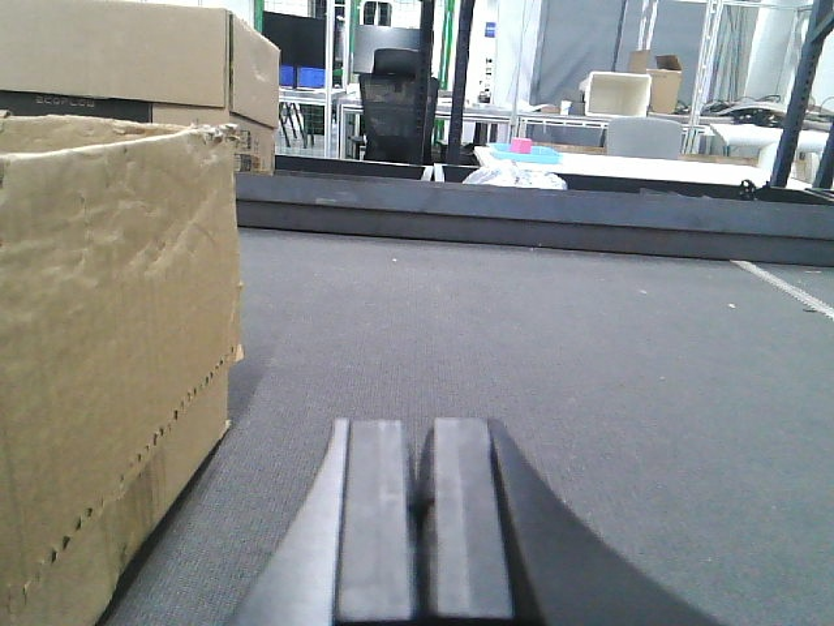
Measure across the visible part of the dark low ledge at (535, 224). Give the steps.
Real size ≈ 8.3 cm
Opposite edges: (534, 245), (537, 190)
Apparent size = √((537 - 534)² + (245 - 190)²) = 55 px
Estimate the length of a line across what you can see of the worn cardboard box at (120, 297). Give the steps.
Real size ≈ 24.6 cm
Opposite edges: (120, 121), (120, 574)
Apparent size = 574 - 121 = 453 px
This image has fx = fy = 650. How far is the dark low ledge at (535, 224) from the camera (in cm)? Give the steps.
Depth = focal length × real size / apparent size = 650 × 8.3 / 55 = 98.1 cm
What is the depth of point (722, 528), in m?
0.371
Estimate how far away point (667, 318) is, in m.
0.702
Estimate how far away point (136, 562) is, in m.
0.316
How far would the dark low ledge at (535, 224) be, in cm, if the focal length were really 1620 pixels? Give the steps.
Depth = focal length × real size / apparent size = 1620 × 8.3 / 55 = 244.5 cm
